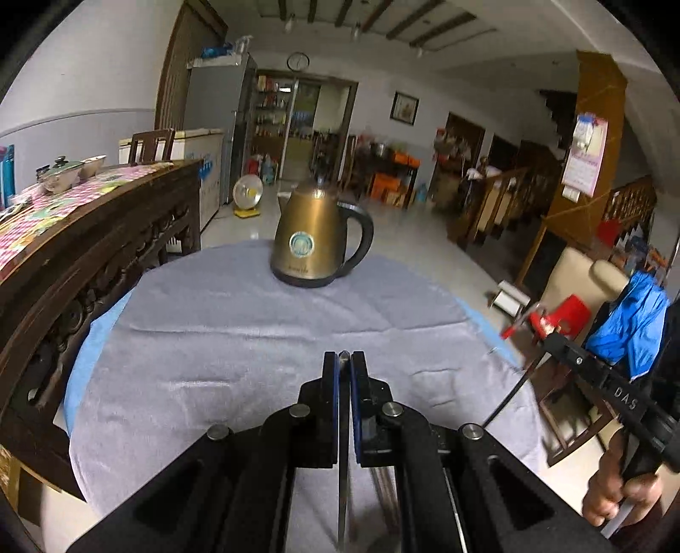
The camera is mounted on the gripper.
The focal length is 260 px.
Q1. How much is the width of the brass-coloured kettle?
A1. ~8.0 inches

Q2. Which is farther away in this picture, the grey cloth or the brass-coloured kettle?
A2. the brass-coloured kettle

